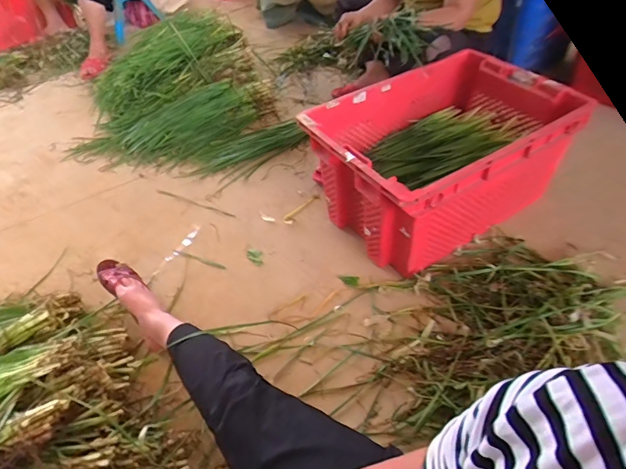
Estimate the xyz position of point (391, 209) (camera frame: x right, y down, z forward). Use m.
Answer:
(0.164, -0.053, 0.863)

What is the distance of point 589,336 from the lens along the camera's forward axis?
813 millimetres

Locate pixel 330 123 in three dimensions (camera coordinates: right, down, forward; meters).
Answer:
(0.046, -0.296, 1.095)

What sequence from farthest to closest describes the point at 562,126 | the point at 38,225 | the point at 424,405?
1. the point at 38,225
2. the point at 562,126
3. the point at 424,405

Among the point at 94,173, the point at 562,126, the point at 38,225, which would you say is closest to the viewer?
the point at 562,126

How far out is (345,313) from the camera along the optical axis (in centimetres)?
98.2

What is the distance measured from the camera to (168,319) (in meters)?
0.907

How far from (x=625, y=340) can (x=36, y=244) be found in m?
1.491

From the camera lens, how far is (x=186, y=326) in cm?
88.1

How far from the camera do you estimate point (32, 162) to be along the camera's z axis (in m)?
1.483

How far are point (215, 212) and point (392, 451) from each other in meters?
0.875

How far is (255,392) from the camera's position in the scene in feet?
2.112

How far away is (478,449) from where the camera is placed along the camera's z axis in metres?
0.252

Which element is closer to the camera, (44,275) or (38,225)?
(44,275)

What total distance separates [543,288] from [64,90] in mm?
2005

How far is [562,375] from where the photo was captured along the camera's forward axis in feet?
0.768

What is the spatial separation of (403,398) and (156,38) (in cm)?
159.0

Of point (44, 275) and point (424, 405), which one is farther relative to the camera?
point (44, 275)

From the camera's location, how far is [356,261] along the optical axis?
1100 millimetres

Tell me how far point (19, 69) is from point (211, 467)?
2.053 meters

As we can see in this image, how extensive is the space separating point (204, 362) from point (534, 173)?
0.923m

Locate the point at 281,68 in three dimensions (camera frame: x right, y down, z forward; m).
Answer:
(-0.140, -0.739, 1.832)
